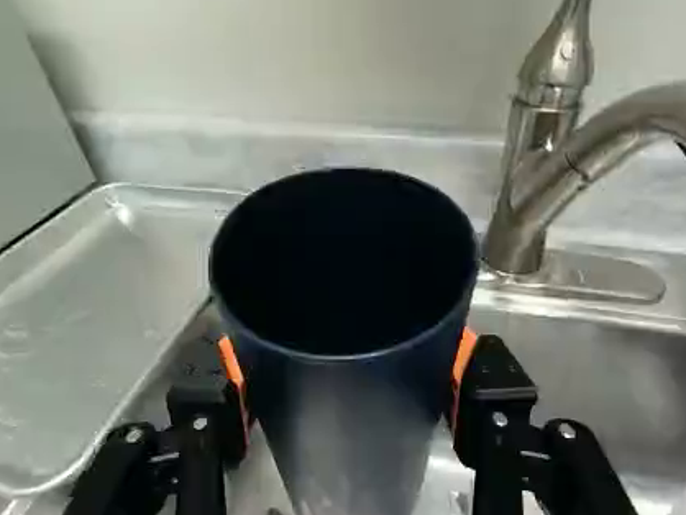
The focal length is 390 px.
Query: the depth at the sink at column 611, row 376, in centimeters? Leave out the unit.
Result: 34.7
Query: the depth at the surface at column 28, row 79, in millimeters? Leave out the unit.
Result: 388
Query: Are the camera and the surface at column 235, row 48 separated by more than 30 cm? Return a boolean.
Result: True
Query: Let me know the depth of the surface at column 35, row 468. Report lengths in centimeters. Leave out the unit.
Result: 23.8
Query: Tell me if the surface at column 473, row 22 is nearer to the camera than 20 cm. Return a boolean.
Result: False
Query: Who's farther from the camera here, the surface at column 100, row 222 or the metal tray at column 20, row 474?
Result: surface at column 100, row 222
